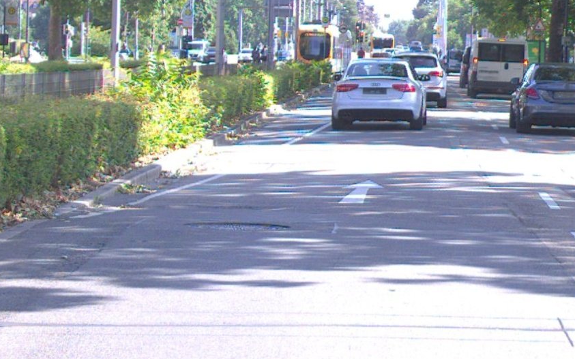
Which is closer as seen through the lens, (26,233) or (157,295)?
(157,295)

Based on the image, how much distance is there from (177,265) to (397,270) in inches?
56.9

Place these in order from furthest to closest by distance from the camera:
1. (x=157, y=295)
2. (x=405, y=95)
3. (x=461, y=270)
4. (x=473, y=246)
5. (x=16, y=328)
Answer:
1. (x=405, y=95)
2. (x=473, y=246)
3. (x=461, y=270)
4. (x=157, y=295)
5. (x=16, y=328)

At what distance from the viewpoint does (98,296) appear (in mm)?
13589

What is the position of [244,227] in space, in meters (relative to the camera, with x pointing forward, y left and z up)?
(18.32, 0.34, -0.37)

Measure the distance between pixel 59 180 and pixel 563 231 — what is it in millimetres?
5267

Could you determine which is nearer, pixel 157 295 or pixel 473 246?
pixel 157 295

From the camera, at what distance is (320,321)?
1252 centimetres

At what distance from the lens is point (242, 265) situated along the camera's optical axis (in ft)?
50.6

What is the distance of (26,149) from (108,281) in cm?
520

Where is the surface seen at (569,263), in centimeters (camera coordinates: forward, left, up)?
(1611, -195, -58)

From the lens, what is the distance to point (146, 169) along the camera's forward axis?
26.7 metres

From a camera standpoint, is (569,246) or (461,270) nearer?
(461,270)

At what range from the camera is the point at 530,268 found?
15.7m

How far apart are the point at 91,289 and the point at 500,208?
809cm

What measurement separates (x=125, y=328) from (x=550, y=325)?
227 cm

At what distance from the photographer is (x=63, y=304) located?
1323cm

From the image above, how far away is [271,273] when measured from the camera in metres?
14.9

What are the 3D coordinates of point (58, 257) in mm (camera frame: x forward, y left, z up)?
(15639, 1517, -516)

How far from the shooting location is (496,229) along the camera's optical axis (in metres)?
18.8

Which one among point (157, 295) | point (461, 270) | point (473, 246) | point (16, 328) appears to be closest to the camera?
point (16, 328)

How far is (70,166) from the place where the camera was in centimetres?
2207

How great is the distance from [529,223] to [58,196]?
431 centimetres
